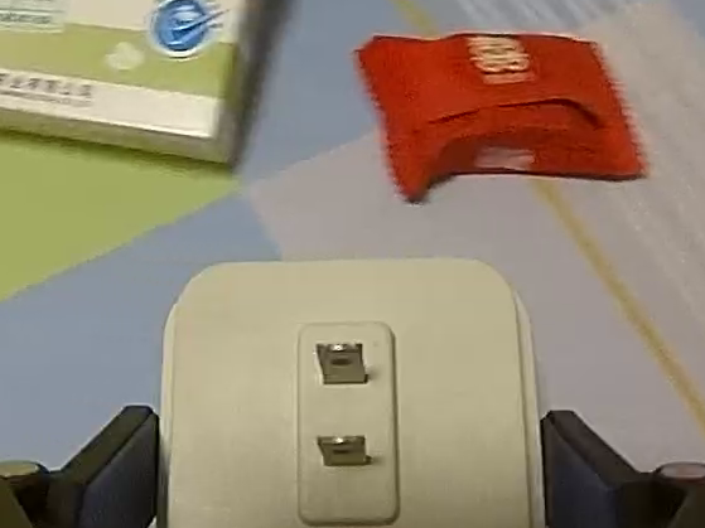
Is the red packet near x=531, y=103 lost if only the right half of the frame is kept?
Answer:
no
Would shoving the red packet near x=531, y=103 rightward bring it closer to the middle of the picture?
Answer:
no
With equal real widths, which would appear narrower in the image: the red packet near x=531, y=103 or the white plug adapter?
Answer:
the red packet
Suppose a depth sensor's output is colored so far things are bright and near things are dark. Which of the white plug adapter or the red packet near x=531, y=103 shows up darker?
Answer:
the white plug adapter
